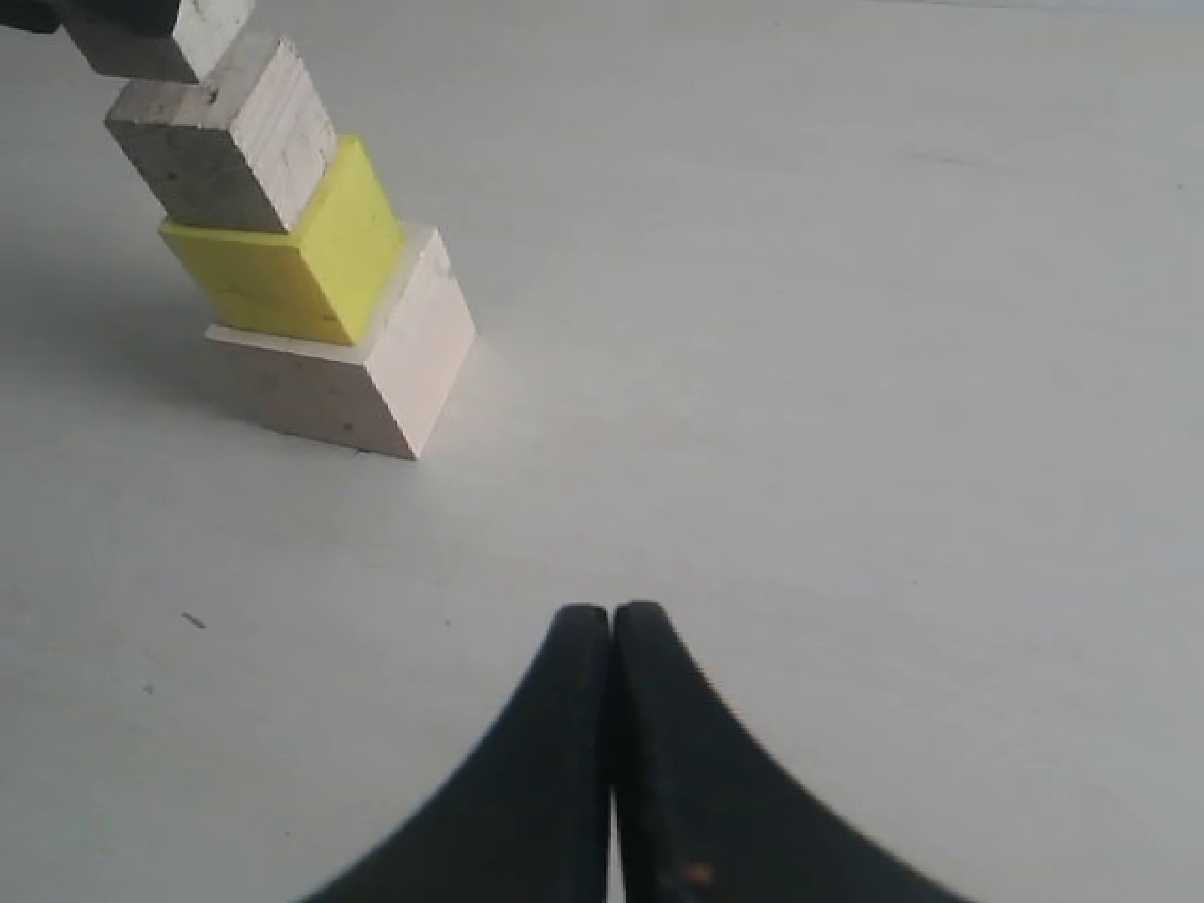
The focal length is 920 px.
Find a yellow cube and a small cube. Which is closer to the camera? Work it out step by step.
Yellow cube: at (307, 283), depth ≈ 35.8 cm
Small cube: at (373, 396), depth ≈ 40.5 cm
Comparison: 35.8 < 40.5
Answer: yellow cube
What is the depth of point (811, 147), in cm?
53.7
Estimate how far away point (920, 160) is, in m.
0.521
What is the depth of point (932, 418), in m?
0.429
